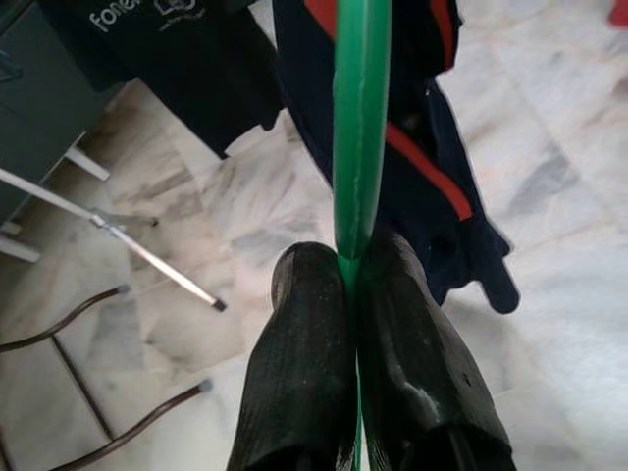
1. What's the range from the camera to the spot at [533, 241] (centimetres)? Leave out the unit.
88.0
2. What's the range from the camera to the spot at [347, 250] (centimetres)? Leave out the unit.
8.0
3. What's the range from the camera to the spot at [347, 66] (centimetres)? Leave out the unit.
6.2
